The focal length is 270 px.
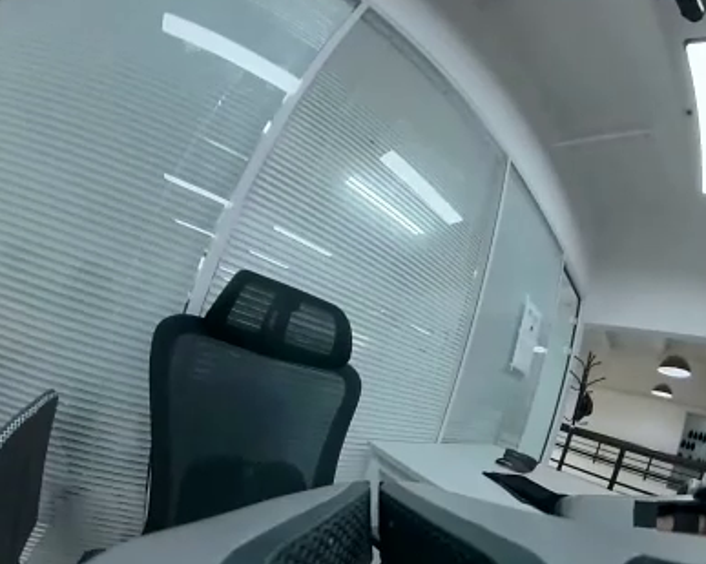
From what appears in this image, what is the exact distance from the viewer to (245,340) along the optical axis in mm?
600

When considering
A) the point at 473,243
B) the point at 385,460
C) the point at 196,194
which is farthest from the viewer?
the point at 473,243

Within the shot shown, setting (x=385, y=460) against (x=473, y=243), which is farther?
(x=473, y=243)

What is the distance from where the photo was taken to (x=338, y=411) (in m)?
0.675

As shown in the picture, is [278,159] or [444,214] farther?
[444,214]

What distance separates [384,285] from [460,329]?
486 millimetres

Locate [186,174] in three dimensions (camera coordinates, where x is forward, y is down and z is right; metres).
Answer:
(0.651, -0.284, -0.412)

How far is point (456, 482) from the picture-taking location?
2.067 feet

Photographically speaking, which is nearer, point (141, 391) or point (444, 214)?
point (141, 391)

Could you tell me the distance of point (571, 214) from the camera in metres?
2.143

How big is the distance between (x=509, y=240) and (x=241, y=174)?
1.387 metres

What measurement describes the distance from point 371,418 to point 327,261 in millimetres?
562

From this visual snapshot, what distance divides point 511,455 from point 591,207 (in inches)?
109.35

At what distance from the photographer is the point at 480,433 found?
4.196ft

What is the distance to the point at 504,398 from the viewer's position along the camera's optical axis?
142.1cm

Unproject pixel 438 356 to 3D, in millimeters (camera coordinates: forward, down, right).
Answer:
(1100, 309, 364)

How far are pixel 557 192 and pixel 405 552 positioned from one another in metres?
2.644

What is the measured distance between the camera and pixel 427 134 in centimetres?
112.0

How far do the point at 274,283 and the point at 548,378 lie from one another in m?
2.355

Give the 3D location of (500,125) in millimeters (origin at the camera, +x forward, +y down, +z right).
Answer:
(1476, -970, 840)

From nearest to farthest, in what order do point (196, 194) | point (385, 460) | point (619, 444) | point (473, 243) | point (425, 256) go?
point (196, 194), point (385, 460), point (425, 256), point (473, 243), point (619, 444)

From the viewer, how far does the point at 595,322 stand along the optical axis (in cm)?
229.5

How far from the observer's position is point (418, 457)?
0.799 m
